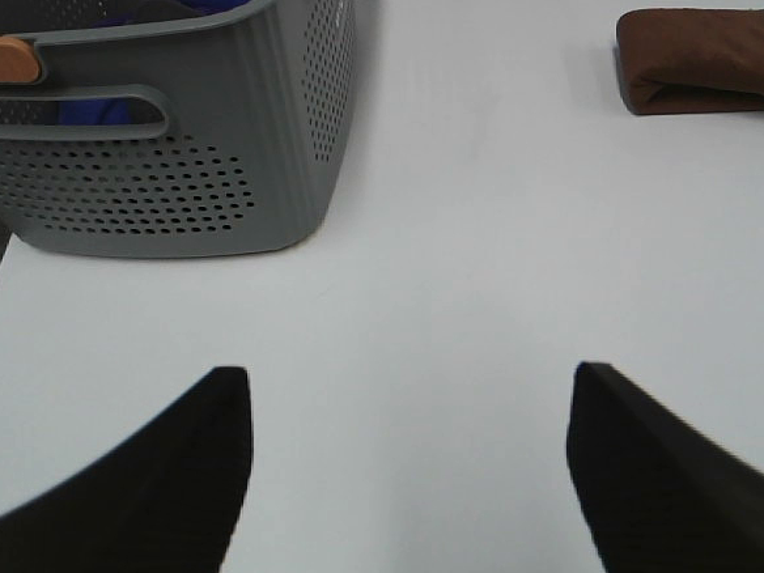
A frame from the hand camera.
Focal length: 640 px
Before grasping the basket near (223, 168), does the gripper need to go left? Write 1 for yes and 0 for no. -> 1
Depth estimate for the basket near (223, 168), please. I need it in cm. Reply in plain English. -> That's 39.2 centimetres.
